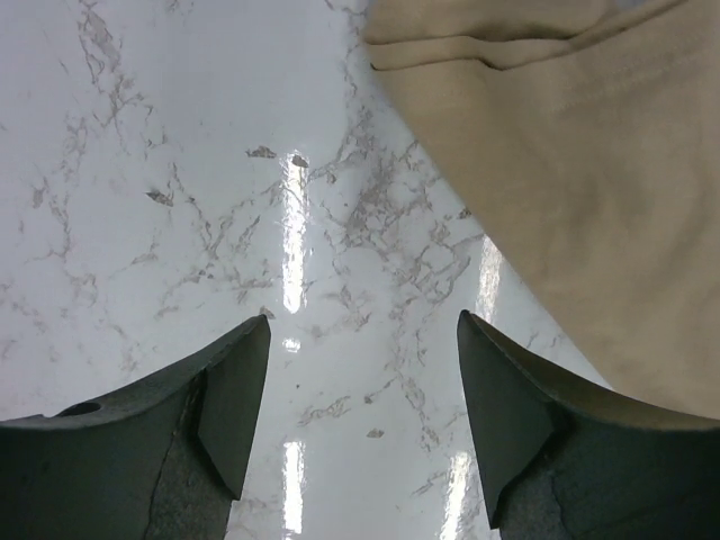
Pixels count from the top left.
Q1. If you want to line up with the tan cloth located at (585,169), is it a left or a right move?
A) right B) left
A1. A

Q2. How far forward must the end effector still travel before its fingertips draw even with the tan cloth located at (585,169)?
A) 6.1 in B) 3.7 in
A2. B

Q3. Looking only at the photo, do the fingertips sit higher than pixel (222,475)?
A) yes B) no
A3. A

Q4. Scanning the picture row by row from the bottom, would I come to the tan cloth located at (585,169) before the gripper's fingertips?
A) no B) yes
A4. A

